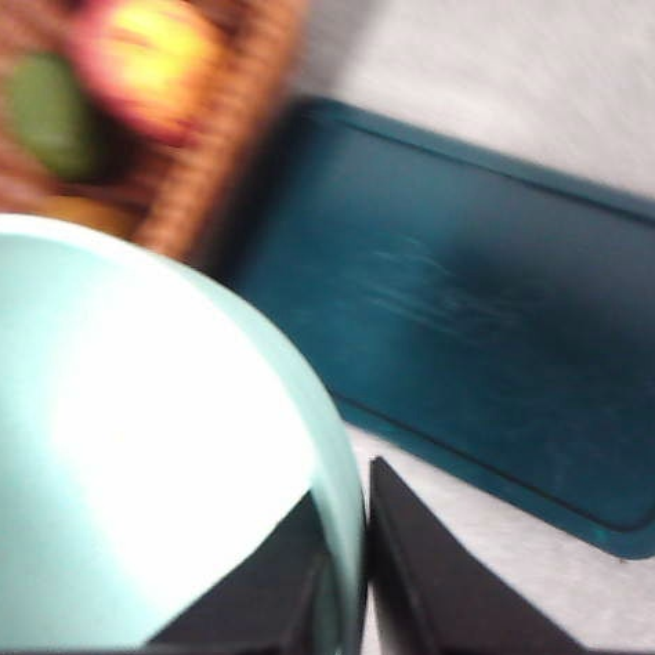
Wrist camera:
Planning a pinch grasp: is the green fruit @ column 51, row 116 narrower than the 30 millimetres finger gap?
no

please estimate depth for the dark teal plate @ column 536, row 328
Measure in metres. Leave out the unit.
0.31

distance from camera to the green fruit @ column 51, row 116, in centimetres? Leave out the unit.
34

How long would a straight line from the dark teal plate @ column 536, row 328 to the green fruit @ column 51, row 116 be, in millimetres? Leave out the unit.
279

